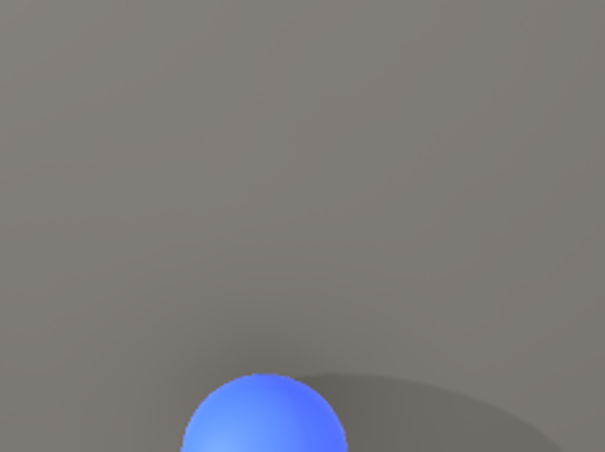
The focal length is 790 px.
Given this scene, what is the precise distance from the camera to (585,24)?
0.610 feet

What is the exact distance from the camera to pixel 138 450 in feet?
0.730

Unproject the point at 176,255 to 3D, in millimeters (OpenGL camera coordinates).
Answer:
(-32, -8, -202)

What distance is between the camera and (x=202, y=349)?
0.694ft

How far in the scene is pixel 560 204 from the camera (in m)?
0.200

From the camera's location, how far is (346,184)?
0.647 feet

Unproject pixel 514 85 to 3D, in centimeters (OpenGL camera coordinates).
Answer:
(4.9, 3.2, -19.0)

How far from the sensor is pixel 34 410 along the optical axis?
0.217 metres

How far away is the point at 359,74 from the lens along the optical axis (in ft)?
0.618

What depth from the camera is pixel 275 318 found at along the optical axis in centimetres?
20.9

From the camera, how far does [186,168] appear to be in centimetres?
19.5
